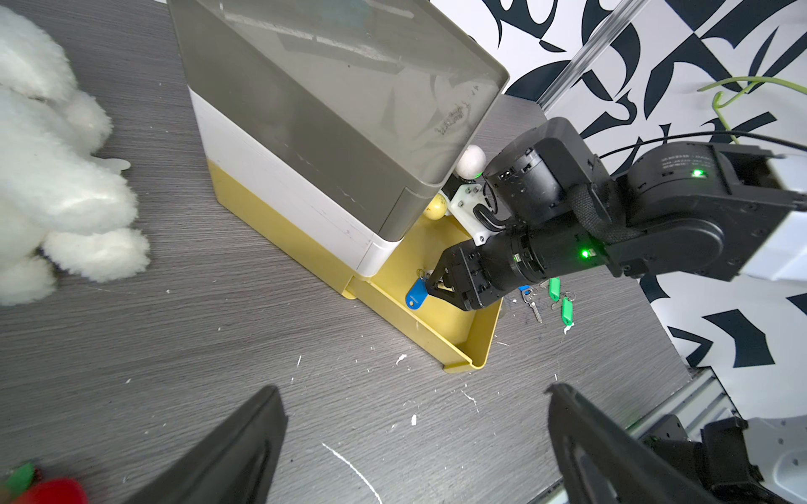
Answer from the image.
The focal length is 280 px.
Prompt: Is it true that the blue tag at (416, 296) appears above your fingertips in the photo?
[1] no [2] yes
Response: [2] yes

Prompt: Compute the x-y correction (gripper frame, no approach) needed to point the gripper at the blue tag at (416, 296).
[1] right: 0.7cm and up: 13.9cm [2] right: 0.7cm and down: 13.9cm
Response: [2] right: 0.7cm and down: 13.9cm

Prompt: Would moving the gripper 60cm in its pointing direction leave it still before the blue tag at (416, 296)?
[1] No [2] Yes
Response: [1] No

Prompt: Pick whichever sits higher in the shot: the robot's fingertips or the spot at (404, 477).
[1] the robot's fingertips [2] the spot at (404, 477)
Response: [1] the robot's fingertips

